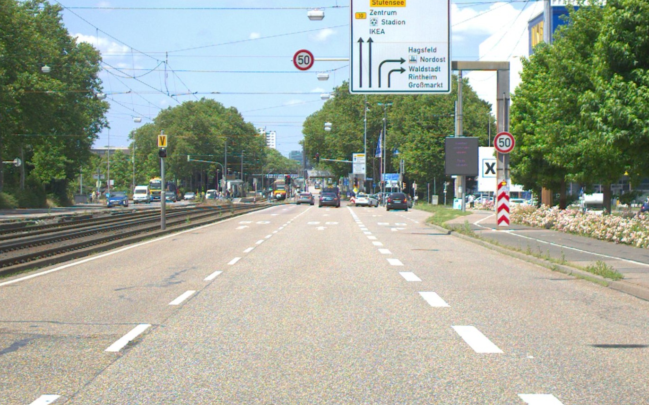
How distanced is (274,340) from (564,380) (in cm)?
357

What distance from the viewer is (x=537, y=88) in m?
65.6

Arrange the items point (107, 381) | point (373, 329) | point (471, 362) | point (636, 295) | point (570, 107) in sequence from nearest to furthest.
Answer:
point (107, 381)
point (471, 362)
point (373, 329)
point (636, 295)
point (570, 107)

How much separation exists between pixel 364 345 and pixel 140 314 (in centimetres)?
373

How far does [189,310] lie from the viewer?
18.3m

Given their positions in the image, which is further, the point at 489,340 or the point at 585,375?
the point at 489,340

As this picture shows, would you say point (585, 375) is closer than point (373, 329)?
Yes

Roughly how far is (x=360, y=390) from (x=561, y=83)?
5399 centimetres

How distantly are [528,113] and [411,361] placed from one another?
5260 centimetres

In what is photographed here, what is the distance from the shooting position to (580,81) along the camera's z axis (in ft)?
177

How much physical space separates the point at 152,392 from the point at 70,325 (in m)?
5.17

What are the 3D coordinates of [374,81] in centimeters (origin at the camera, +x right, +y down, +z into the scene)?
(171, -415, 5581)

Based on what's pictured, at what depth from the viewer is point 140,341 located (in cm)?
1459

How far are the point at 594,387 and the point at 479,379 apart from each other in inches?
35.9

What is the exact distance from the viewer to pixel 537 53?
65.8 metres

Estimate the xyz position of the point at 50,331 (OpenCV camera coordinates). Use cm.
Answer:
(-258, 121, 1526)

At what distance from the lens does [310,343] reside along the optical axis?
48.0 ft

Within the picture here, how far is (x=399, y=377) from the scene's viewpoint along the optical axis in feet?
39.8

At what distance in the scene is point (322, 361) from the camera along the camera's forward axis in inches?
513

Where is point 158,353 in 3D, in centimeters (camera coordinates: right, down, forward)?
(-140, 127, 1370)

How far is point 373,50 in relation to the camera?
55805 millimetres

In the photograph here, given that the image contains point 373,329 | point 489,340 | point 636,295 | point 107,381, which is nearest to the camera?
point 107,381
